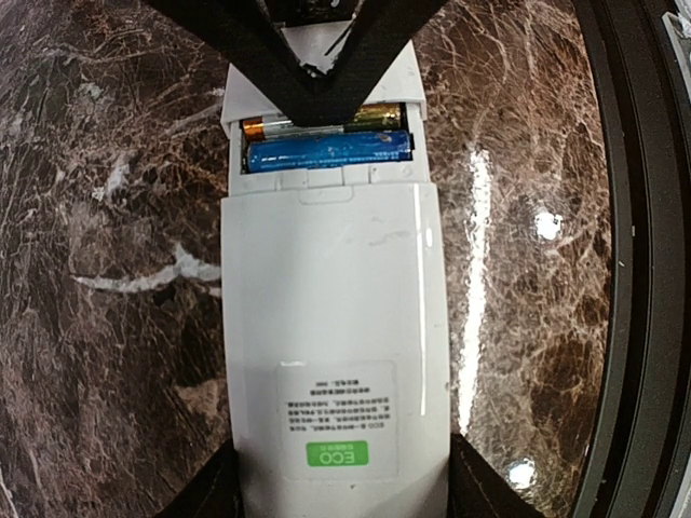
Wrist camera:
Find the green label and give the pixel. (337, 454)
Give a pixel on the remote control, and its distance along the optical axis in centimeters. (329, 324), 8.4 cm
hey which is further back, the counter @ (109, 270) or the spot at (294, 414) Looks like the counter @ (109, 270).
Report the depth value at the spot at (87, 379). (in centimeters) 10.4 cm or so.
